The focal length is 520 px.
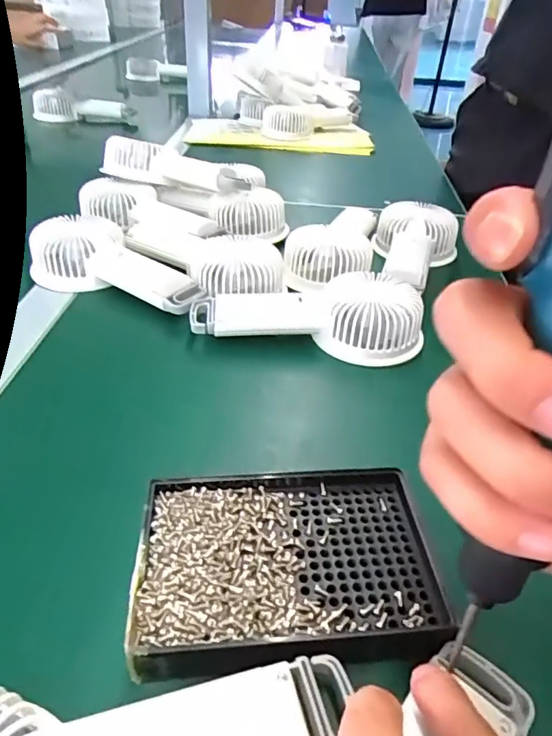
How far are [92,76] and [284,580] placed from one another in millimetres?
1695

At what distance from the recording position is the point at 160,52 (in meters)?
2.041

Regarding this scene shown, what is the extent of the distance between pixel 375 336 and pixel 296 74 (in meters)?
2.467

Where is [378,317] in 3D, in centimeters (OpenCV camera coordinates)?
(7.8, -3.9, 39.5)

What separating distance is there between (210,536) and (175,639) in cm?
5.0

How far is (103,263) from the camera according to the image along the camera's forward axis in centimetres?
45.2

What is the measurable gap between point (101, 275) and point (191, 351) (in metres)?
0.121

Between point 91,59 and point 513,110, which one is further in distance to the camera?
point 91,59

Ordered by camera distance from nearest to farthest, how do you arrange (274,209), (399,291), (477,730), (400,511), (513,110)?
(477,730), (400,511), (399,291), (274,209), (513,110)

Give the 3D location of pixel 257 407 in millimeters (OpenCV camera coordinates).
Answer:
(-13, 27, 362)

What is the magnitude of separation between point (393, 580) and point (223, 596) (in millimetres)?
80

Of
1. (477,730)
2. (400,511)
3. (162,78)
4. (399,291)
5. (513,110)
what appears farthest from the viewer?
(162,78)

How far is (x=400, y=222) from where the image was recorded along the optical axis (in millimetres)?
532

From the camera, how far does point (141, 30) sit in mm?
1966

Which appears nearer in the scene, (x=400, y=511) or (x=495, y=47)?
(x=400, y=511)

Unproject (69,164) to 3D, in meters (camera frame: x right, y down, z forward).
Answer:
(-0.389, -0.384, 0.979)

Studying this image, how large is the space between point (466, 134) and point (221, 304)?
0.533 metres

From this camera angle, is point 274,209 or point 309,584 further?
point 274,209

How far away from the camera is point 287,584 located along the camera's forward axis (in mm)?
238

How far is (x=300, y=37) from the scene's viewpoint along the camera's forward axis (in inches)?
91.13

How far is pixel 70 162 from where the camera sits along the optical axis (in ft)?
3.209

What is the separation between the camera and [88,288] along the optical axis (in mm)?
460

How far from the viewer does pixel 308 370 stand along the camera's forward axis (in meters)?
0.392
